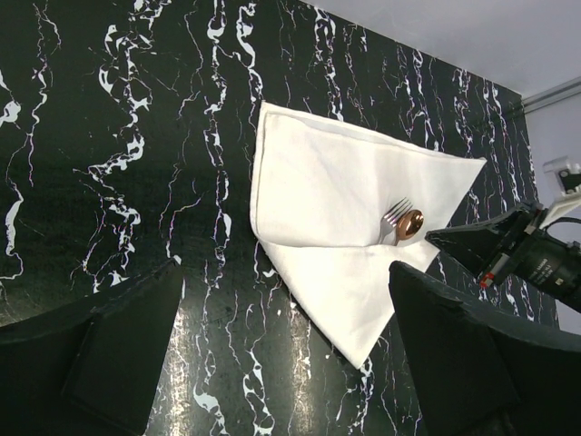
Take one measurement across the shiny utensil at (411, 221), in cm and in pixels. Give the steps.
Real size ≈ 5.4 cm
Edge pixels: (396, 237), (420, 213)
Apparent size = √((420 − 396)² + (237 − 213)²) = 34 px
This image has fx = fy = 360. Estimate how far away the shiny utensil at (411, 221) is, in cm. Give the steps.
Distance from the camera = focal length × real size / apparent size = 360 × 5.4 / 34 = 57.2 cm
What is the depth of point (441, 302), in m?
0.099
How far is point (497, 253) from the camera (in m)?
0.404
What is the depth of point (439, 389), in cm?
10.0
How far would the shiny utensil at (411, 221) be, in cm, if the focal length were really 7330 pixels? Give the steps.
Distance from the camera = focal length × real size / apparent size = 7330 × 5.4 / 34 = 1164.2 cm
